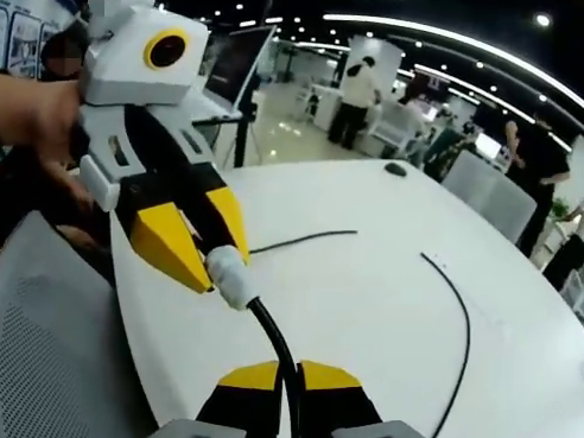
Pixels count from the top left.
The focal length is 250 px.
In three-dimensional space, how far apart are the surface at x=289, y=93 and the surface at x=70, y=289?
a) 1064.9 cm
b) 556.7 cm
b
Tell me the distance from the viewpoint to the surface at x=70, y=289.
a) 10.6 cm
b) 37.7 cm
c) 20.0 cm
d) 70.9 cm
c
Give the depth of the surface at x=198, y=389 relative to the camera.
a) 14.2 cm
b) 21.1 cm
c) 9.5 cm
d) 6.4 cm
b
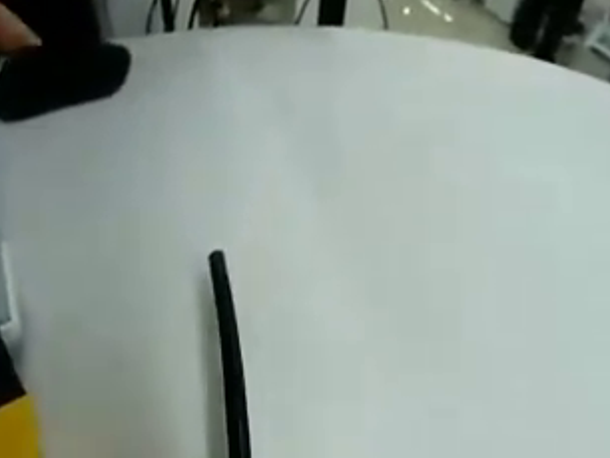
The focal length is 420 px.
In three-dimensional space, how far apart are the surface at x=559, y=128 and the surface at x=34, y=158?
a) 124.8 cm
b) 58.6 cm
c) 40.2 cm
d) 85.5 cm
c
Tell me the distance from the viewpoint to the surface at x=559, y=128.
a) 17.1 cm
b) 32.5 cm
b
Give the depth of the surface at x=539, y=102 relative to the camera.
a) 17.3 cm
b) 35.1 cm
b
